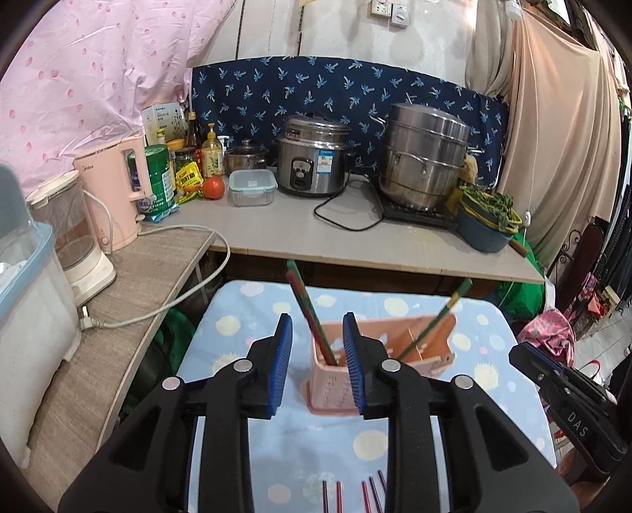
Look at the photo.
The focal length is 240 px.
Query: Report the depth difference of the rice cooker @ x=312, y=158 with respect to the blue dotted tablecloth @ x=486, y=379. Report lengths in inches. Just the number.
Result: 14.9
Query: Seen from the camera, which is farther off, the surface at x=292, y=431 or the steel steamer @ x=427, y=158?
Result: steel steamer @ x=427, y=158
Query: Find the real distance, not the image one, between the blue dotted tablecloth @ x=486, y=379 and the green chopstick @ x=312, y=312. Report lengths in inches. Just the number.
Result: 14.9
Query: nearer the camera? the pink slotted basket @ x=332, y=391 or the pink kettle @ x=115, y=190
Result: pink slotted basket
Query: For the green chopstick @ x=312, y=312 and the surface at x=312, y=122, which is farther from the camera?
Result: surface at x=312, y=122
